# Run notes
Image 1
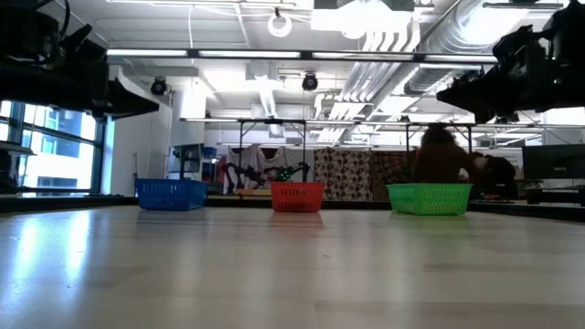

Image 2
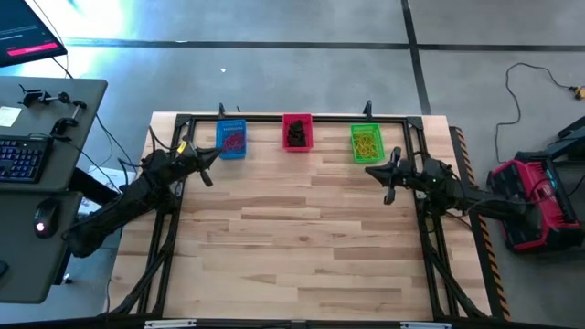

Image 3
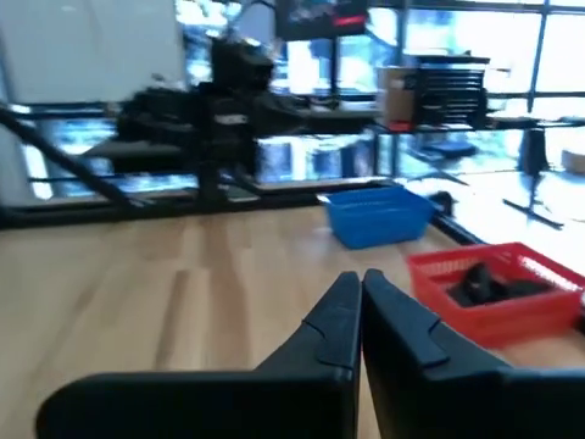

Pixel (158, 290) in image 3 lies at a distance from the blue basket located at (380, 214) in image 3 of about 0.306 m.
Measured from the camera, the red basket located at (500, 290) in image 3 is 0.385 m away.
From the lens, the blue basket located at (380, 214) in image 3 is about 0.549 m away.
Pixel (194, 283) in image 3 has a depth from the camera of 0.499 m.
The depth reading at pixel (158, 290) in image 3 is 0.487 m.
